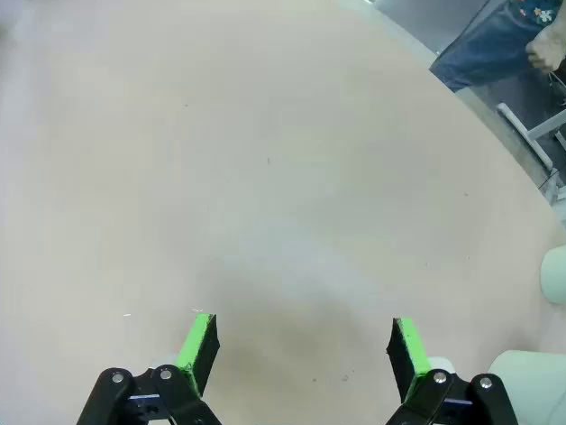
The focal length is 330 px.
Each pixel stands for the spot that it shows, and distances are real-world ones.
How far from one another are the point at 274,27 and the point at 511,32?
72.5 centimetres

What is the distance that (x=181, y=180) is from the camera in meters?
0.265

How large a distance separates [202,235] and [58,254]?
139 mm

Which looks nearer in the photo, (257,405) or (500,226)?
(257,405)

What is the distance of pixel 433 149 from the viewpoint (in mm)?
301

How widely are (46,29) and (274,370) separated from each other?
466mm

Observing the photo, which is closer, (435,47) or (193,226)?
(193,226)

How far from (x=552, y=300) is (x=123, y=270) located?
1.520 ft

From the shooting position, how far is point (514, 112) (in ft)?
4.849

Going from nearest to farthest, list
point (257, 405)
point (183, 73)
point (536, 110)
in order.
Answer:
1. point (257, 405)
2. point (183, 73)
3. point (536, 110)

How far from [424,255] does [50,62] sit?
1.478ft

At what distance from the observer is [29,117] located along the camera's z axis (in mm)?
258

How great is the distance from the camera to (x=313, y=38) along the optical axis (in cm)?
31.0

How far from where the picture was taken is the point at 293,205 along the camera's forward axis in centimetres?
27.3

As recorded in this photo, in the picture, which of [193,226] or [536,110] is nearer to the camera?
[193,226]

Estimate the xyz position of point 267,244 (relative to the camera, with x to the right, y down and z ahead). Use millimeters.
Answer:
(-13, 27, 264)

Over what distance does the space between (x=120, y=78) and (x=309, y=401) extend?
1.158 ft

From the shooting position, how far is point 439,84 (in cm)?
32.0

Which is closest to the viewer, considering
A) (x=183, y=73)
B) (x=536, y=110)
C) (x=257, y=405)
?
(x=257, y=405)

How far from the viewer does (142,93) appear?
0.907 ft

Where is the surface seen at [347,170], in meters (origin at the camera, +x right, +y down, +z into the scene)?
(0.058, -0.038, 0.285)

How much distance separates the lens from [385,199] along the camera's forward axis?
0.284 meters

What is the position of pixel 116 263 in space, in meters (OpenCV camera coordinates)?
(-0.141, 0.042, 0.246)
